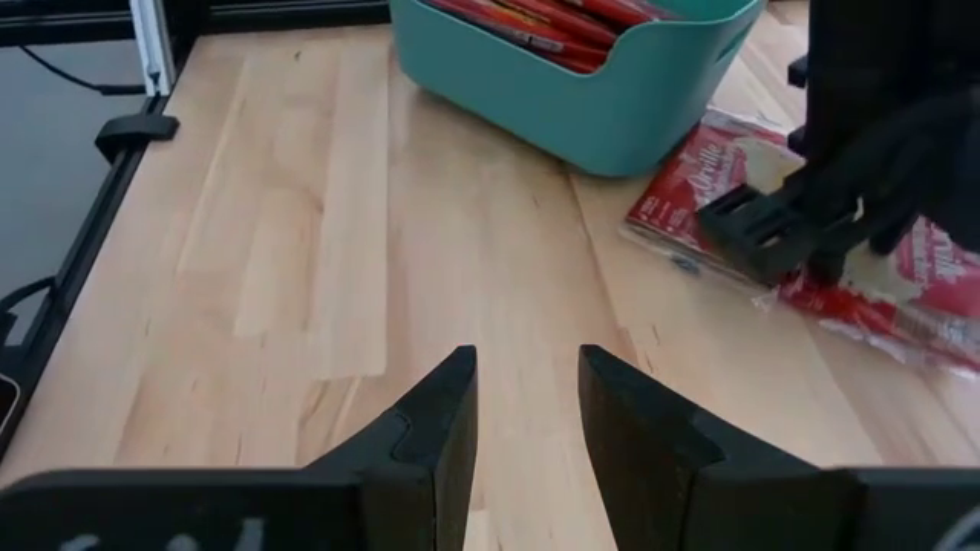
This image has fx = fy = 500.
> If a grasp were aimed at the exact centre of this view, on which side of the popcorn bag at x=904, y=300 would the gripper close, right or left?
left
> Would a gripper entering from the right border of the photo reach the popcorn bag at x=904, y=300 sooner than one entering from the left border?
yes
